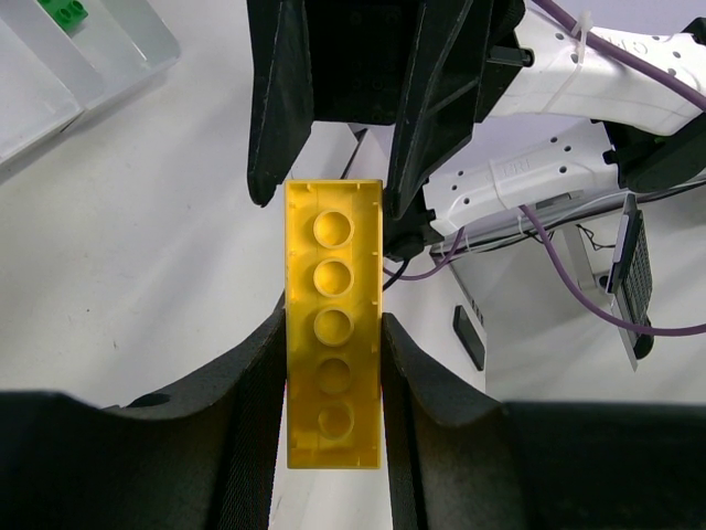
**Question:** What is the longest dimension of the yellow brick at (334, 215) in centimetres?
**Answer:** In real life, the yellow brick at (334, 215) is about 9.1 cm long.

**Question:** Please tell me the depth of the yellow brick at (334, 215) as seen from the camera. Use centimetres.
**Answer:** The z-distance from the camera to the yellow brick at (334, 215) is 13.5 cm.

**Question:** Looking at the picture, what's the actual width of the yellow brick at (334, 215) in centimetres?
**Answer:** The physical width of the yellow brick at (334, 215) comes out to 2.9 cm.

